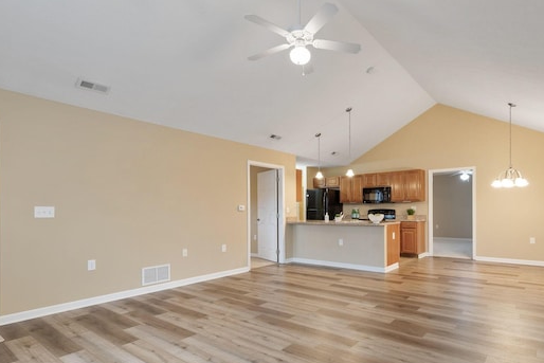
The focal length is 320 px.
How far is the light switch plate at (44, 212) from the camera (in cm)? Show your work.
Edge pixels: (33, 212), (55, 212)
Physical span ≈ 23.9 cm
Span in the image = 55 - 33 = 22 px
Depth = focal length × physical span / span in the image = 320 × 23.9 / 22 = 347.6 cm
